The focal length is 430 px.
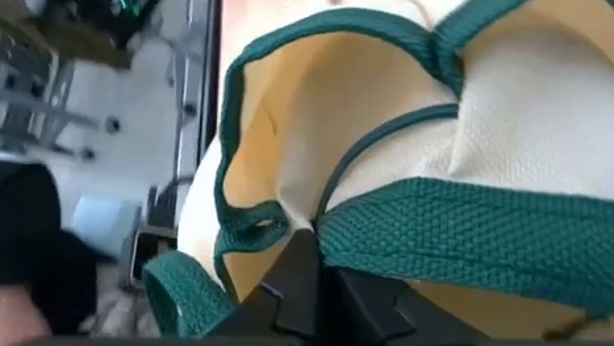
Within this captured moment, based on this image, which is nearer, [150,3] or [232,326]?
[232,326]

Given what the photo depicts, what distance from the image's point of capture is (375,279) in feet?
0.255

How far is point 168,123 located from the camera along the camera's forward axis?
8.066 feet

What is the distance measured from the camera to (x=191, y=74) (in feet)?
8.072

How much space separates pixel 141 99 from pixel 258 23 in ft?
9.272

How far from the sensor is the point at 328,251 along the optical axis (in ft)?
0.299

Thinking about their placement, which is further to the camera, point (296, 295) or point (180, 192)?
point (180, 192)

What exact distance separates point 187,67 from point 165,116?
32.5 centimetres

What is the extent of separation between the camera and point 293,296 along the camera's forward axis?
70 mm

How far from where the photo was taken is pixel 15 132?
2.967 metres

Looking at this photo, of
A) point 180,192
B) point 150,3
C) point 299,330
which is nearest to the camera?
point 299,330

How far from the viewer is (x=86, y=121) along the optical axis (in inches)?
131.66

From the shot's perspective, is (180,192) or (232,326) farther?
(180,192)

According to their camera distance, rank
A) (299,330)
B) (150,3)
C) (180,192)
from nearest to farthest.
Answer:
1. (299,330)
2. (180,192)
3. (150,3)

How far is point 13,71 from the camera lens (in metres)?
2.938

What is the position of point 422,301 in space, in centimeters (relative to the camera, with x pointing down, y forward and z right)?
(2.1, 7.0, 1.9)

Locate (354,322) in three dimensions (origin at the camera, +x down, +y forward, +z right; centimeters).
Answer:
(2.5, 7.2, 0.8)

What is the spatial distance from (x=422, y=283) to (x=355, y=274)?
1.4 centimetres

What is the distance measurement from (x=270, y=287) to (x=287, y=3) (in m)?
0.313

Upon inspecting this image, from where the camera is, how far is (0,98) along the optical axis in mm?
2897

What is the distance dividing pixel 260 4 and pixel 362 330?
0.357 metres

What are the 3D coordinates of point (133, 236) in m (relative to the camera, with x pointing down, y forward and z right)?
(0.046, 0.301, -0.126)

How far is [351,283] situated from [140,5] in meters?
0.655
